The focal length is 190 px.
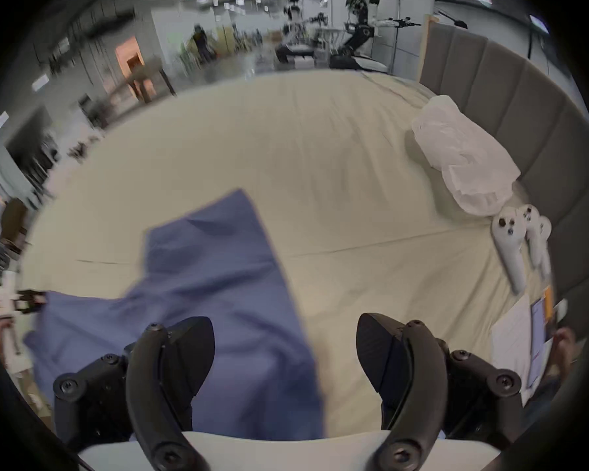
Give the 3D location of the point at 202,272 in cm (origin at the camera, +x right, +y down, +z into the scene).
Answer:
(-8.9, 3.6, 16.5)

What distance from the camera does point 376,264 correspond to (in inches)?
6.71

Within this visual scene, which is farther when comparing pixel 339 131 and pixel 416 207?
pixel 339 131

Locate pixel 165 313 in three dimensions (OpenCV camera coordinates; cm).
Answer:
(-12.6, 7.8, 14.4)

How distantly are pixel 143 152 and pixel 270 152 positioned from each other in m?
0.281

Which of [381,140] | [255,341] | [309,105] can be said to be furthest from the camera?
[309,105]

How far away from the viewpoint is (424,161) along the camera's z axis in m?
0.243

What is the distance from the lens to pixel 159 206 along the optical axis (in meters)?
0.206

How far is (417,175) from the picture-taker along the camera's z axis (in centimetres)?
22.7

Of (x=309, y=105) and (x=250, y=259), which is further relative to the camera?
(x=309, y=105)

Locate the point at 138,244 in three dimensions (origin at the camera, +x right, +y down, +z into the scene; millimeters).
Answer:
(-194, 11, 179)

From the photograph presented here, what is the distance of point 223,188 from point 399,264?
0.714 ft

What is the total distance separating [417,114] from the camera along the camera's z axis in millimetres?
325

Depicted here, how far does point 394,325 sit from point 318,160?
0.217 meters

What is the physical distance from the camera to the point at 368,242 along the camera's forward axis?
0.182 meters

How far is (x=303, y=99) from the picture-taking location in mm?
336

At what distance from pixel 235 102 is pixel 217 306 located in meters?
0.420

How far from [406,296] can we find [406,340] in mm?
117

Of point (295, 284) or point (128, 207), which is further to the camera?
point (128, 207)

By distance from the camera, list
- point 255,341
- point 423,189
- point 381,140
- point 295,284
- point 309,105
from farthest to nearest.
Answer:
point 309,105 → point 381,140 → point 423,189 → point 295,284 → point 255,341

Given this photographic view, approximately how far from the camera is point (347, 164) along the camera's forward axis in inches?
9.18

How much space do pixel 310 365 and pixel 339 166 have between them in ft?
0.743

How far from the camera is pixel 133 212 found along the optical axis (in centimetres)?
20.2
